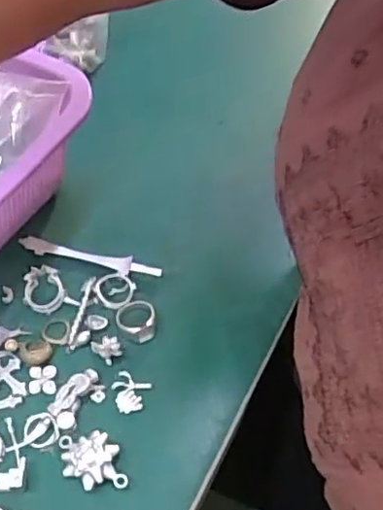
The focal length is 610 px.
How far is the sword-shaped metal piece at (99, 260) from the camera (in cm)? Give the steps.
Edge pixels: (19, 243), (162, 273)
Real size: about 9.7 cm
Apparent size = sqrt((162 - 19)^2 + (273 - 243)^2) = 146 px
Depth = focal length * real size / apparent size = 610 * 9.7 / 146 = 40.5 cm
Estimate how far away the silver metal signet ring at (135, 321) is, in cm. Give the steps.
Edge pixels: (140, 299), (140, 344)
Real size: about 2.7 cm
Apparent size = 344 - 299 = 45 px
Depth = focal length * real size / apparent size = 610 * 2.7 / 45 = 36.6 cm
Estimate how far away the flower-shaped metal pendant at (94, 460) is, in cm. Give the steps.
Edge pixels: (63, 475), (126, 475)
Real size: about 3.4 cm
Apparent size = 126 - 63 = 63 px
Depth = focal length * real size / apparent size = 610 * 3.4 / 63 = 32.9 cm
